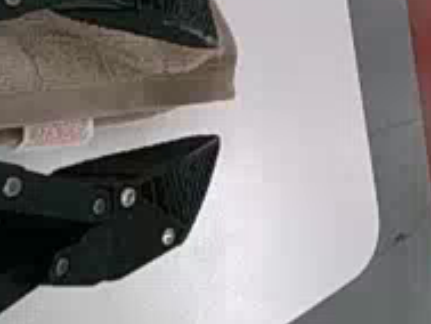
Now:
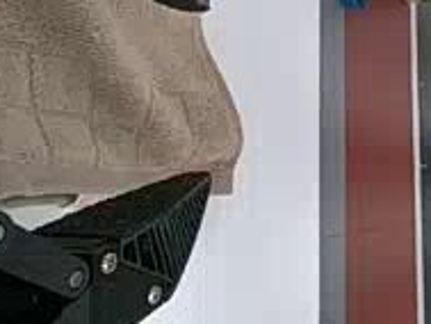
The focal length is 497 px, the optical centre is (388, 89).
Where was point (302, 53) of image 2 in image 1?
out of view
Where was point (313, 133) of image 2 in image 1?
[335, 15]
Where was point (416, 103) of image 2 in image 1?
out of view
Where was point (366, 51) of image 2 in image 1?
out of view
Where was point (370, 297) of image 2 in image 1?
out of view
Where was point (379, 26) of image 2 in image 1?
out of view
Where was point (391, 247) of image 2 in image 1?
out of view
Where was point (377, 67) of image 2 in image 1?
out of view
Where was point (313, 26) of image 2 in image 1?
out of view
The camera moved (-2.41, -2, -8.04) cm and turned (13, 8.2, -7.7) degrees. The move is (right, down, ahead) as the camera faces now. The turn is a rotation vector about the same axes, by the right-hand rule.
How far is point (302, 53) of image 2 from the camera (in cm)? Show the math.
Same point in image 1: out of view, so can't triangulate
Depth ≈ 45.3 cm
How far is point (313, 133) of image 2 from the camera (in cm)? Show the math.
Same point in image 1: (335, 15)
Lens distortion: small
Corrected for the turn = (335, 15) rotated by (-13, -8.2, 7.7) degrees = (265, 116)
Disparity in x = 265 - 313 = -48 px
Pixels from centre = 265 - 388 = -123 px
Depth = (focal length * move right - pixels from centre * move ahead) / disparity = (497 * (-2.41) - (-123) * (-8.04)) / (-48) = (-1197.77 - 988.92) / (-48) = -2186.69 / (-48) = 45.6 cm
